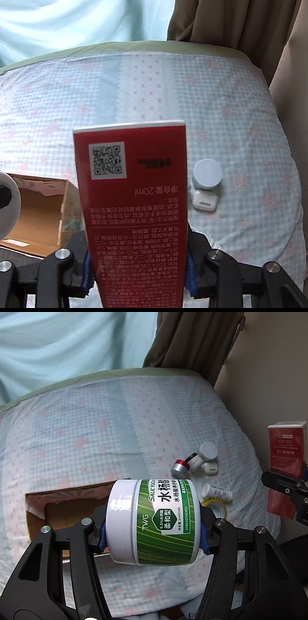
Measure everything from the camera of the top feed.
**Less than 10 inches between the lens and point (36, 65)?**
Nope.

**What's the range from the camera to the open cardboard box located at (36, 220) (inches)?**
It's roughly 16.7 inches from the lens.

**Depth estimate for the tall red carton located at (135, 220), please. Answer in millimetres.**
Estimated at 70 millimetres.

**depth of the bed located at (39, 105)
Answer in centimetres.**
That's 58.6 centimetres.

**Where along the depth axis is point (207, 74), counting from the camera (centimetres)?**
I'd estimate 62.0 centimetres.

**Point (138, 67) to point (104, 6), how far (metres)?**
The distance is about 0.446 metres.

